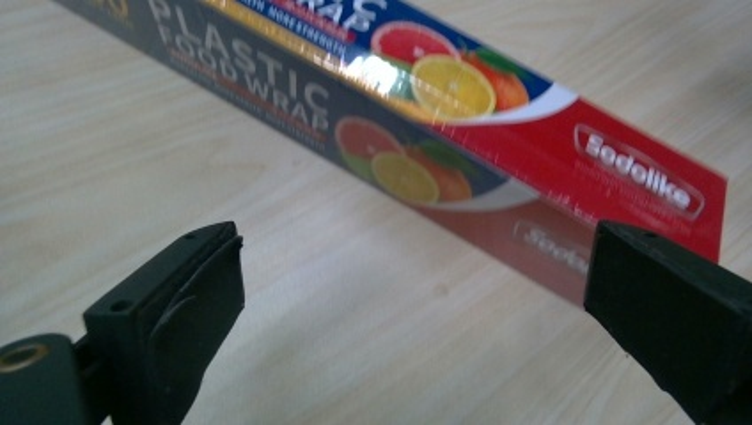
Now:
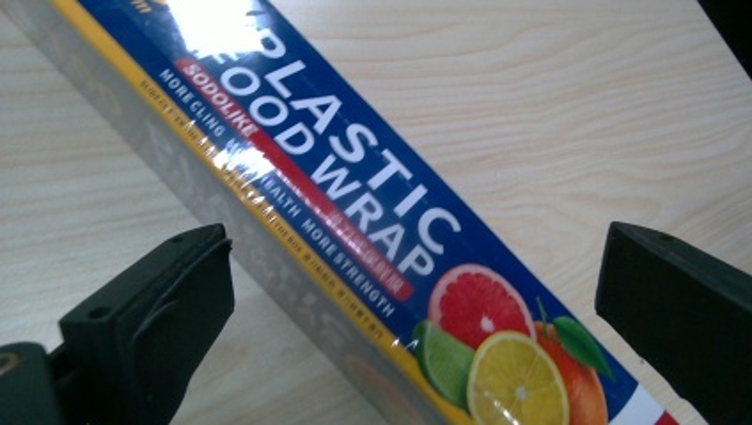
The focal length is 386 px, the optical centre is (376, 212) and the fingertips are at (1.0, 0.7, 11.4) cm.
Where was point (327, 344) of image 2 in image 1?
[324, 139]
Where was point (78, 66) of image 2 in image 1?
out of view
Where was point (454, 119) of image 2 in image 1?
out of view
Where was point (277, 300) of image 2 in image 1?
[272, 122]
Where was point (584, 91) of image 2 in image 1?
out of view
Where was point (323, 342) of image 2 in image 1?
[321, 140]
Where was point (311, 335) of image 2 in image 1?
[311, 143]
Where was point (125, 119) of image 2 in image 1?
[127, 15]
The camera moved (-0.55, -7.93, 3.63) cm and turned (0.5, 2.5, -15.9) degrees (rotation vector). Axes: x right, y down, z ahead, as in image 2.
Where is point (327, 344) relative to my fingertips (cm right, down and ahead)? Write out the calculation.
In image 1: (324, 139)
Lens distortion: small
Corrected for the turn = (324, 139) rotated by (-0.5, -2.5, 15.9) degrees = (329, 128)
Parallax in y = 128 - 344 = -216 px
Pixels from centre = 128 - 212 = -84 px
Depth = (focal length × move down - pixels from centre × move ahead) / parallax = (386 × (-7.93) - (-84) × 3.63) / (-216) = (-3060.98 - (-304.92)) / (-216) = -2756.06 / (-216) = 12.8 cm
Right of the camera = (x - centre x) × depth / focal length = (327 - 376) × 12.8 / 386 = -1.6 cm
Down from the camera = (y - centre y) × depth / focal length = (344 - 212) × 12.8 / 386 = 4.4 cm
From the fingertips = (right, down, depth) - fingertips = (-1.6, 4.4, 12.8) - (1.0, 0.7, 11.4) = (-2.6, 3.7, 1.4) cm
Would the fingertips close on that exact spot? no
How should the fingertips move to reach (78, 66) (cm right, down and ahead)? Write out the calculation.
In image 1: out of view, so can't triangulate
Depth ≈ 11.9 cm
Right of the camera ≈ -9.3 cm
Down from the camera ≈ -4.6 cm
From the fingertips = (right, down, depth) - fingertips = (-9.3, -4.6, 11.9) - (1.0, 0.7, 11.4) = (-10.3, -5.3, 0.5) cm
Would the fingertips close on that exact spot? no
